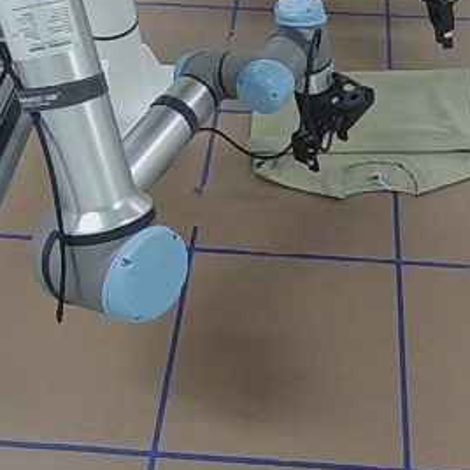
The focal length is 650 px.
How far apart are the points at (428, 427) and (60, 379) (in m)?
0.62
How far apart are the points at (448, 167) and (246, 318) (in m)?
0.56
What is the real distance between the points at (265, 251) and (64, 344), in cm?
40.4
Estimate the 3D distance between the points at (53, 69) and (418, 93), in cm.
103.7
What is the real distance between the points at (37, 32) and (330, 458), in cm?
72.3
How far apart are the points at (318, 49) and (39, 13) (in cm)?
48.0
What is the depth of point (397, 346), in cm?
112.8
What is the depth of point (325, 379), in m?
1.09
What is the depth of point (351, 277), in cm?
121.3
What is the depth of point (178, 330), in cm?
114.9
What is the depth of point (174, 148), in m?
0.95
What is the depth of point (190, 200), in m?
1.32
